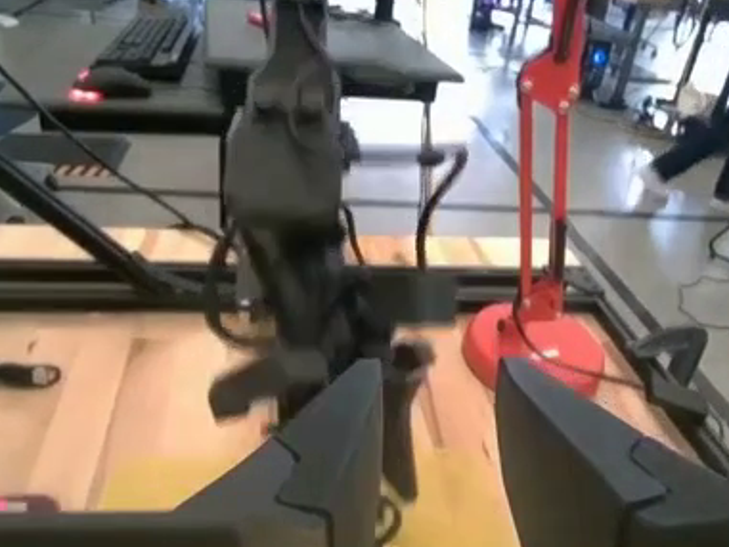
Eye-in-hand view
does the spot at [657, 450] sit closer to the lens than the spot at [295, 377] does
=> yes
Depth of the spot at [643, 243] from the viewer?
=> 2894 mm
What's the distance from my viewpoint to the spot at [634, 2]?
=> 4571 mm
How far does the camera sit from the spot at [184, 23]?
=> 1431 mm
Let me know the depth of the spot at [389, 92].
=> 1121 mm
